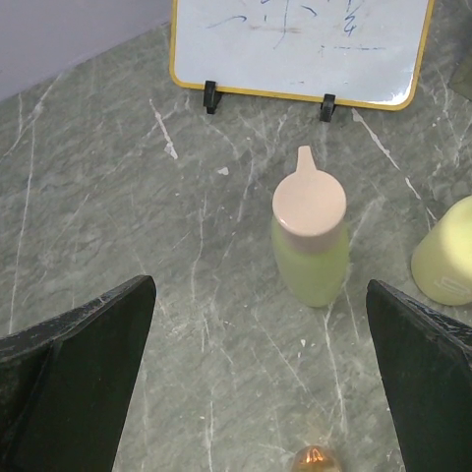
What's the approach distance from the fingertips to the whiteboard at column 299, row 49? around 37.9 centimetres
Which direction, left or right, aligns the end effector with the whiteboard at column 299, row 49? right
